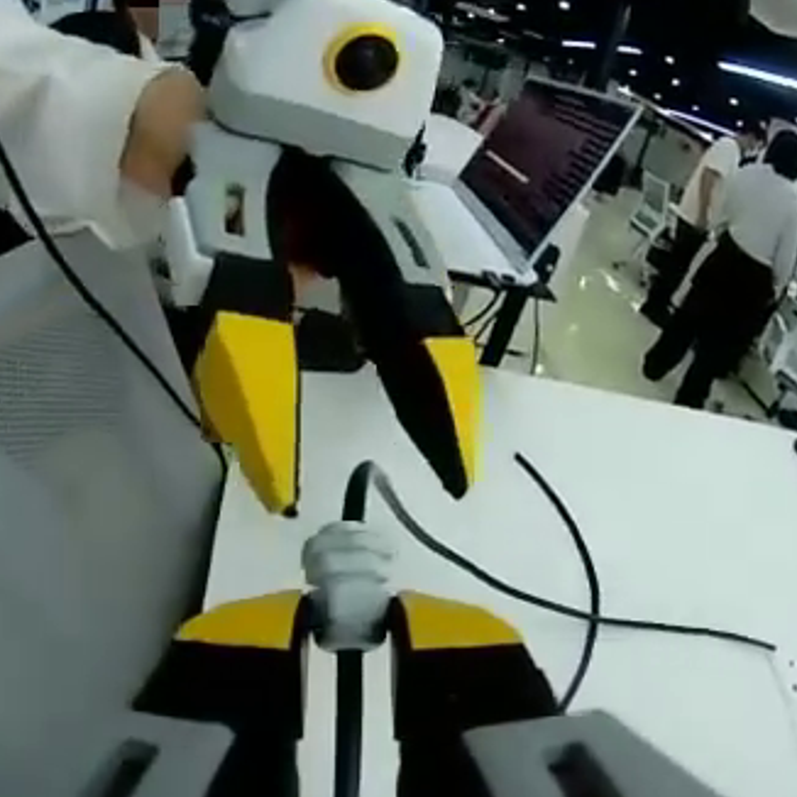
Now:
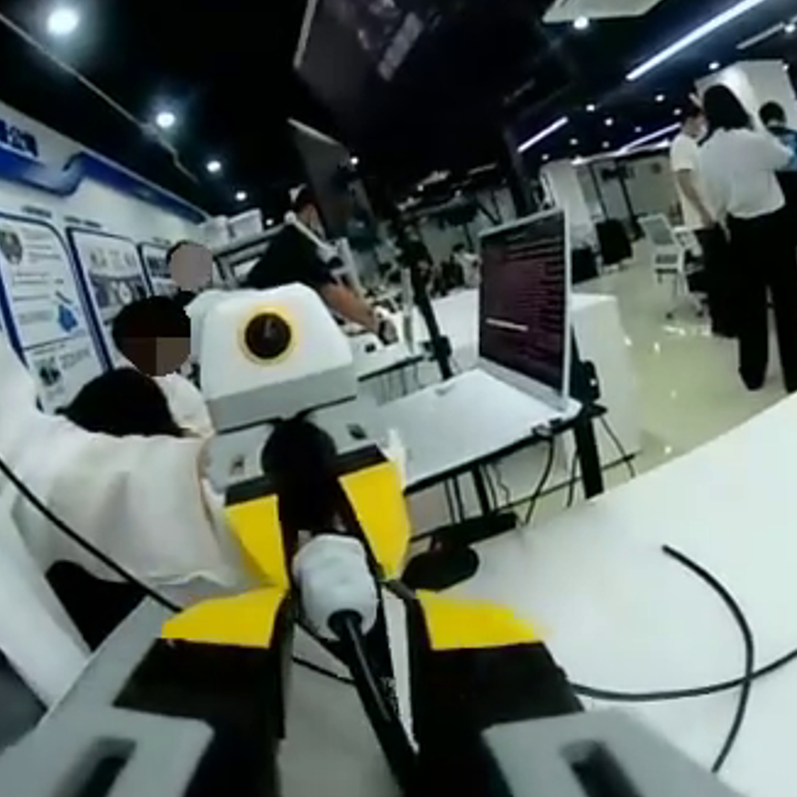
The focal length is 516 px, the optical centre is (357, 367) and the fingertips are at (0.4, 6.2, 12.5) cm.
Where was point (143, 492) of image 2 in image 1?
[62, 108]
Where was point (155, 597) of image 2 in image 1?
[43, 241]
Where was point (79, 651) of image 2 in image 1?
out of view
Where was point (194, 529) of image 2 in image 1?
[96, 167]
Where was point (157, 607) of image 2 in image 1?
[44, 257]
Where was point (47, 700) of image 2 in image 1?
out of view
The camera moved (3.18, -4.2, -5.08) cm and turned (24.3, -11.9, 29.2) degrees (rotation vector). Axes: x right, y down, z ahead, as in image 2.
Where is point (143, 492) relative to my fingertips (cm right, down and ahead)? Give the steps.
Same point in image 1: (62, 108)
Lens distortion: too large to triangulate
Depth by eye ~ 33.3 cm
Right of the camera ~ -15.1 cm
Down from the camera ~ 8.8 cm
From the fingertips = (right, down, depth) - fingertips = (-15.1, 8.8, 33.3) - (0.4, 6.2, 12.5) = (-15.5, 2.6, 20.8) cm
Between the fingers? no
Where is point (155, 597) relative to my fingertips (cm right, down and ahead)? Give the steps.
Same point in image 1: (43, 241)
Lens distortion: too large to triangulate
Depth by eye ~ 30.0 cm
Right of the camera ~ -13.5 cm
Down from the camera ~ 15.4 cm
From the fingertips = (right, down, depth) - fingertips = (-13.5, 15.4, 30.0) - (0.4, 6.2, 12.5) = (-13.9, 9.2, 17.5) cm
Between the fingers? no
